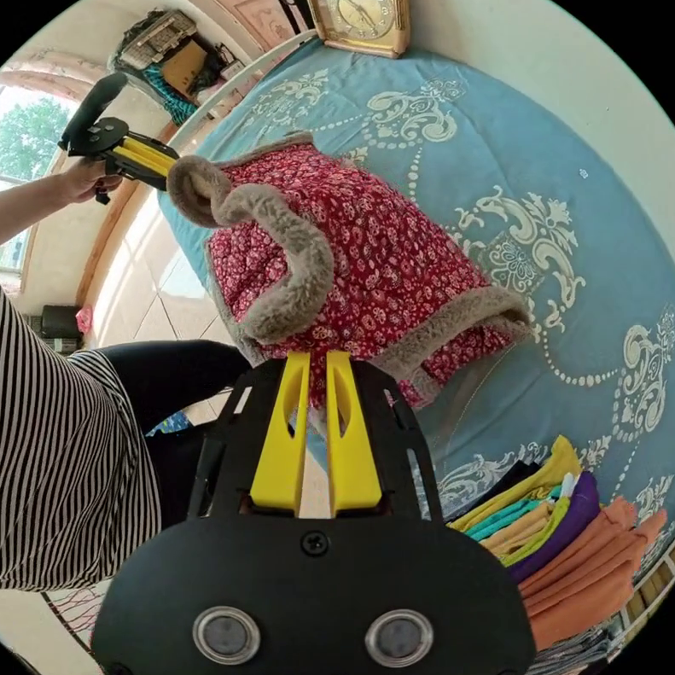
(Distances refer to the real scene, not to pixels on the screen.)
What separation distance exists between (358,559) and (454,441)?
1.193 feet

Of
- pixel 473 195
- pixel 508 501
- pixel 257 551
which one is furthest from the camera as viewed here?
pixel 473 195

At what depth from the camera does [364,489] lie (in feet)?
0.20

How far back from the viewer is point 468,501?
311 millimetres

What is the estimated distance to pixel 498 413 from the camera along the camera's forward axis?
315 millimetres

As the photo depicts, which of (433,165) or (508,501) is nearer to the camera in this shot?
(508,501)

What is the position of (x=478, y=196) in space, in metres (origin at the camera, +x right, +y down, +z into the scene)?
(0.246, -0.246, 0.340)

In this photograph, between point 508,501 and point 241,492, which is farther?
point 508,501

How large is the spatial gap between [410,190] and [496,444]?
445 millimetres

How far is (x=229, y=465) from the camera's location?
0.06 m

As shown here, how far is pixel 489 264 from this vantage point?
33.5 cm

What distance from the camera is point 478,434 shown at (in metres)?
0.32

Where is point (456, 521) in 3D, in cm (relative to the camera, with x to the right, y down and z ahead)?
(19.0, 27.3, 27.4)

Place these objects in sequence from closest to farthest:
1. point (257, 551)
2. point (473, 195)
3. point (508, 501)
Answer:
point (257, 551)
point (508, 501)
point (473, 195)

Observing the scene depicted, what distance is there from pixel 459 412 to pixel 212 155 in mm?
889

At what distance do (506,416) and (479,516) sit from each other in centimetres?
15.9

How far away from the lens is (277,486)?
57 mm

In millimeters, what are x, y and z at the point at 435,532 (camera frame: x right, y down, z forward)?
(25, 46, 43)

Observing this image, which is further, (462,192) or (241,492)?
(462,192)

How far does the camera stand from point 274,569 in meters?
0.03

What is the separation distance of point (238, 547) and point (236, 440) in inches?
1.41

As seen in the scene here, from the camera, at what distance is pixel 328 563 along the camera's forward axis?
0.119ft
